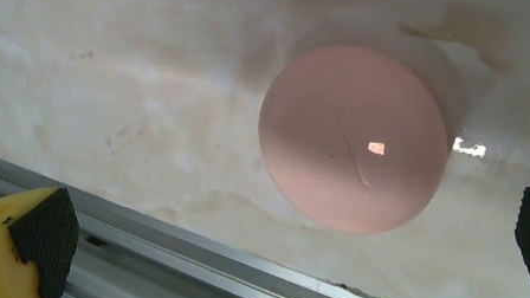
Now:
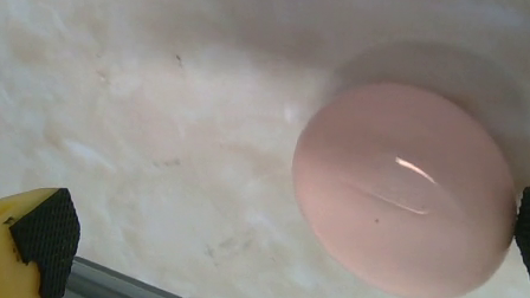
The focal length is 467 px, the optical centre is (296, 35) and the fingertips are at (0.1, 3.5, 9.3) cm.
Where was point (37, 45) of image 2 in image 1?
out of view
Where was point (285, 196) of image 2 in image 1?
[179, 85]
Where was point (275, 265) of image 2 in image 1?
[162, 150]
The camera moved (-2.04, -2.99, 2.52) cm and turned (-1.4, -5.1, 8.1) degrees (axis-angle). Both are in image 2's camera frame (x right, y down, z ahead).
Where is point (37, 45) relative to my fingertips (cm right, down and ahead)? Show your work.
In image 1: out of view, so can't triangulate
Depth by eye ≈ 17.6 cm
Right of the camera = (x - centre x) · depth / focal length = (37 - 296) · 17.6 / 467 = -9.8 cm
Down from the camera = (y - centre y) · depth / focal length = (45 - 35) · 17.6 / 467 = 0.4 cm
From the fingertips = (right, down, depth) - fingertips = (-9.8, 0.4, 17.6) - (0.1, 3.5, 9.3) = (-9.9, -3.1, 8.3) cm
Between the fingers? no
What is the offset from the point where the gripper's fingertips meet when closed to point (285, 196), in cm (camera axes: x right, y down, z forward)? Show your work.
In image 1: (179, 85)
Lens distortion: small
Corrected for the turn = (179, 85) rotated by (1.4, 5.1, -8.1) degrees = (230, 86)
Disparity in y = 86 - 196 = -110 px
Pixels from centre = 86 - 35 = 51 px
Depth = (focal length · move down - pixels from centre · move ahead) / disparity = (467 · (-2.99) - 51 · 2.52) / (-110) = (-1396.33 - 128.52) / (-110) = -1524.85 / (-110) = 13.9 cm
Right of the camera = (x - centre x) · depth / focal length = (285 - 296) · 13.9 / 467 = -0.3 cm
Down from the camera = (y - centre y) · depth / focal length = (196 - 35) · 13.9 / 467 = 4.8 cm
From the fingertips = (right, down, depth) - fingertips = (-0.3, 4.8, 13.9) - (0.1, 3.5, 9.3) = (-0.4, 1.3, 4.6) cm
Between the fingers? no
